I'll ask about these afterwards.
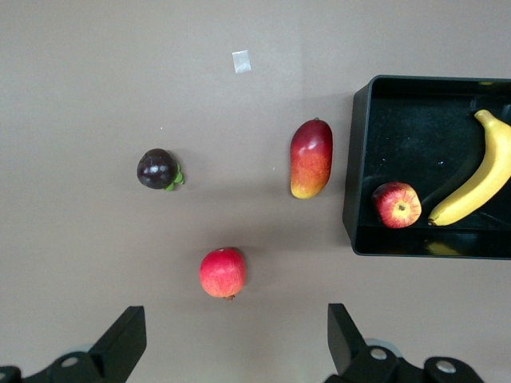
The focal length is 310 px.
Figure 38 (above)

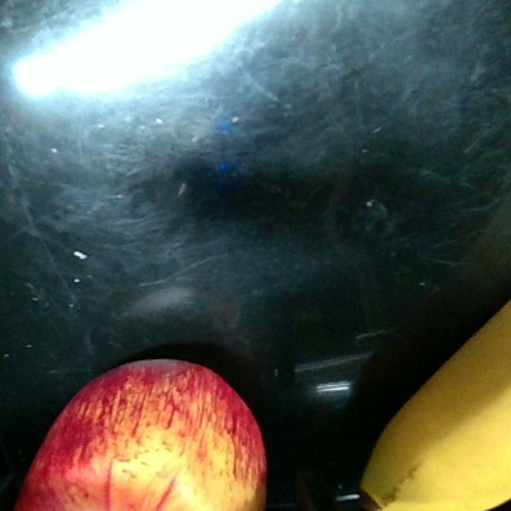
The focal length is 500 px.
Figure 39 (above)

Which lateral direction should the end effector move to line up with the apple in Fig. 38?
right
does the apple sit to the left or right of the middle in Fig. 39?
left
